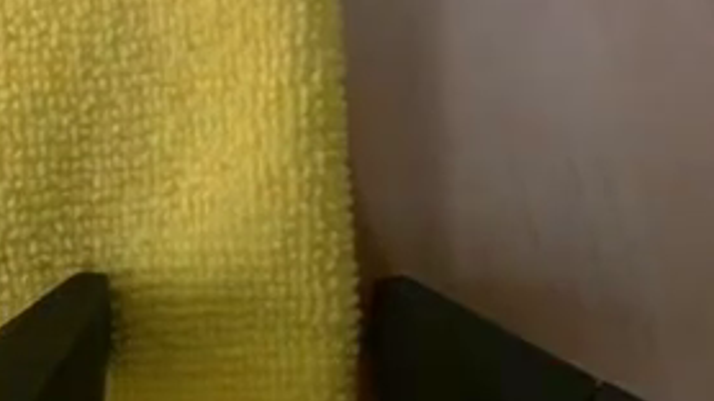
Prompt: Check whether the distance from the camera to the surface at column 556, row 348 is below 20 centimetres.
Response: Yes.

Prompt: What is the distance between the surface at column 640, row 209 and the surface at column 556, row 348, measured point to point, in cm? Round it. Don't use digits.
Response: Two centimetres.

Prompt: what's the real distance the surface at column 468, row 353 to the surface at column 676, row 361
I need it in cm. Round it. Don't use digits.
Response: Four centimetres.

Prompt: Which is farther from the spot the photo was taken from, the surface at column 52, row 363 or the surface at column 640, row 209?
Response: The surface at column 640, row 209.

Prompt: Depth of the surface at column 676, row 361 from the viewer, in cm? Round it. Don't use digits.
Response: Twelve centimetres.

Prompt: The surface at column 468, row 353 is how far from the camera, in cm? Round it. Don't use digits.
Response: Nine centimetres.

